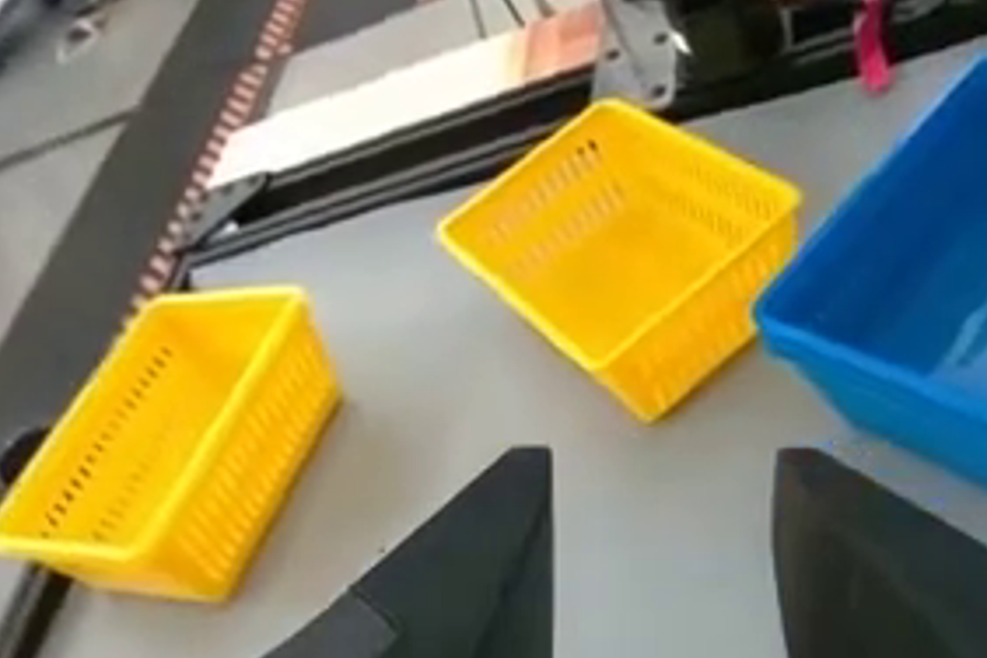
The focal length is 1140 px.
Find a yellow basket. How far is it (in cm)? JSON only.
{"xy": [628, 236], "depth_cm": 56.9}
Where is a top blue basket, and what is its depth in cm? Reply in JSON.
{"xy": [985, 306], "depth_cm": 43.7}
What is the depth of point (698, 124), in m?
0.606
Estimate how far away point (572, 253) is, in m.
0.575
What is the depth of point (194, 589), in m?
0.504
